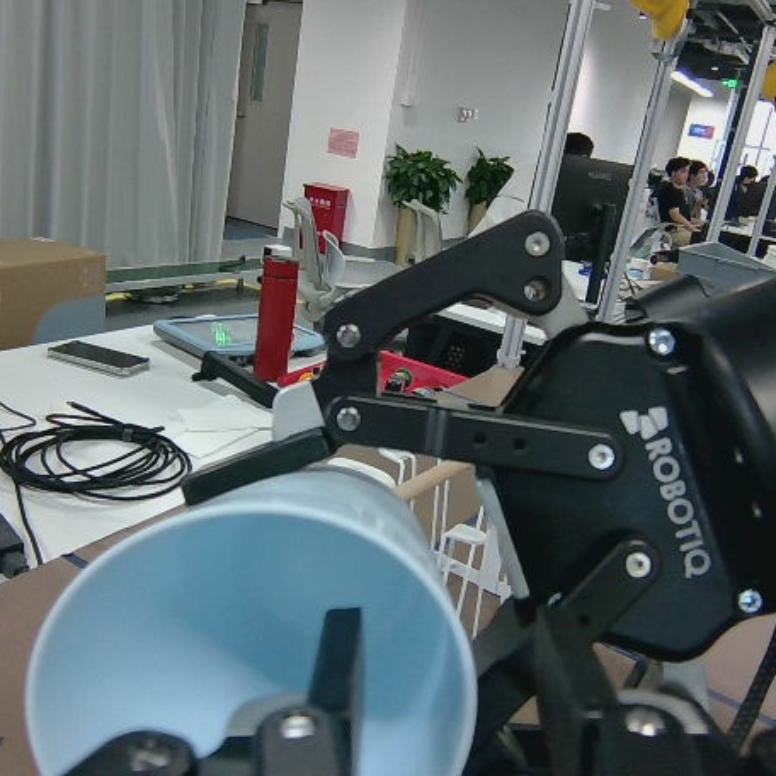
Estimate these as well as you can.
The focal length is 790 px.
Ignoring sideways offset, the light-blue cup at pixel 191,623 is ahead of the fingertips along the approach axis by 40 mm.
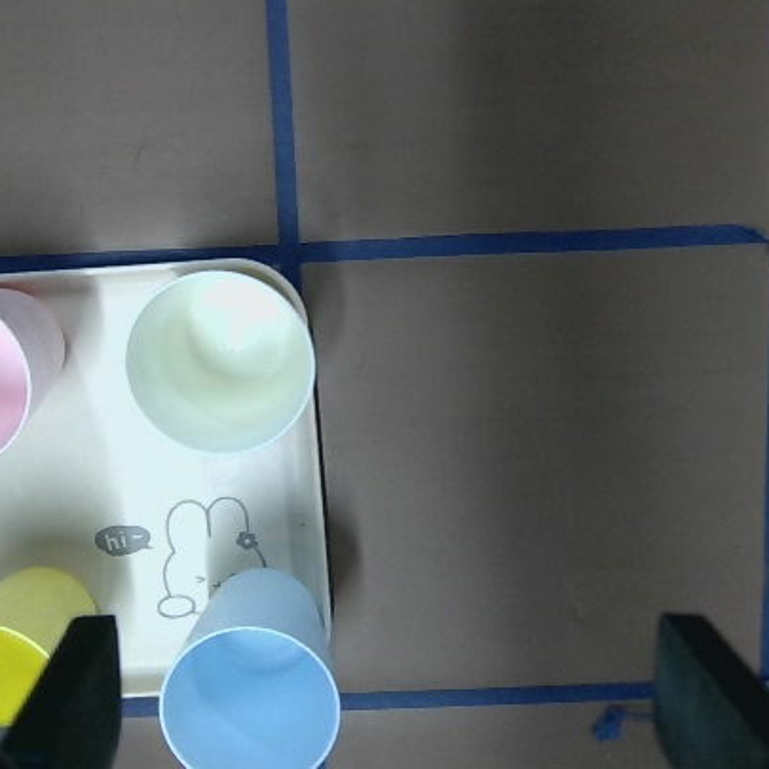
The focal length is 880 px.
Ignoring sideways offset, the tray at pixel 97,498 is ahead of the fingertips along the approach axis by 280 mm.
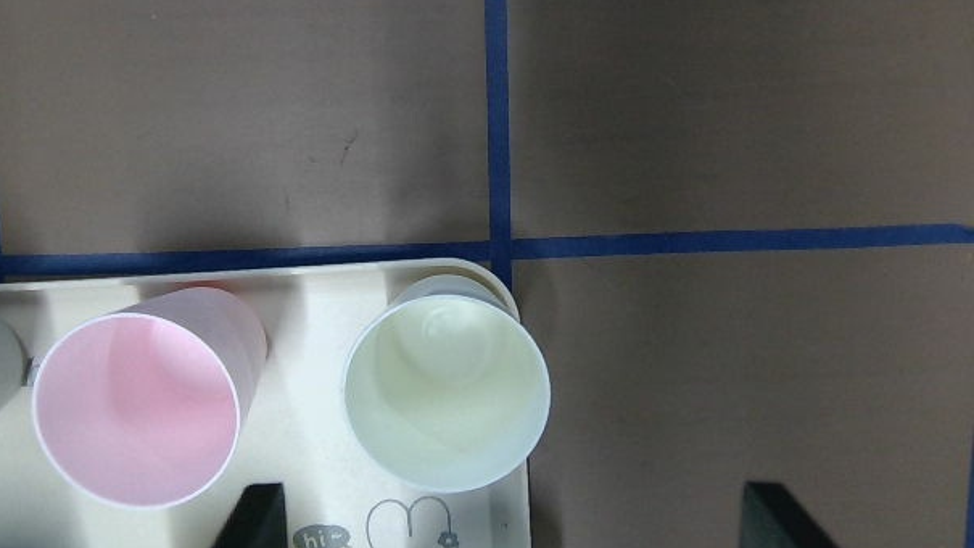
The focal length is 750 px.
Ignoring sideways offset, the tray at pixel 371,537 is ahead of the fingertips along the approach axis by 202 mm.
